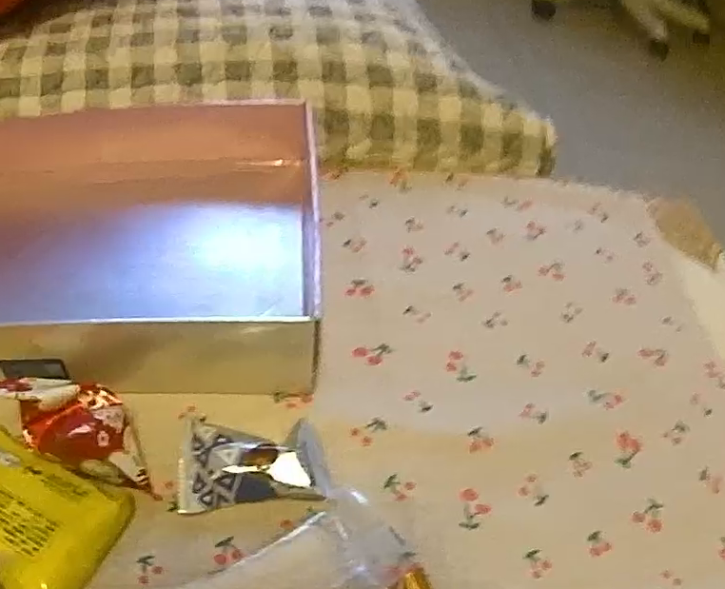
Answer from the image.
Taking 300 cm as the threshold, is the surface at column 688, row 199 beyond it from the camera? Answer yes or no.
No
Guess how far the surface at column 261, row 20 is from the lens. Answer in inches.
18.7 in
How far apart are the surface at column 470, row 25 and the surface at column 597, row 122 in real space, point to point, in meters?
0.486 m
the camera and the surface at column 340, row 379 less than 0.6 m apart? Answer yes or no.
Yes
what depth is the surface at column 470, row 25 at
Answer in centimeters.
168.7 cm
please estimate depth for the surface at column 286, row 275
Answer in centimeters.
37.2 cm
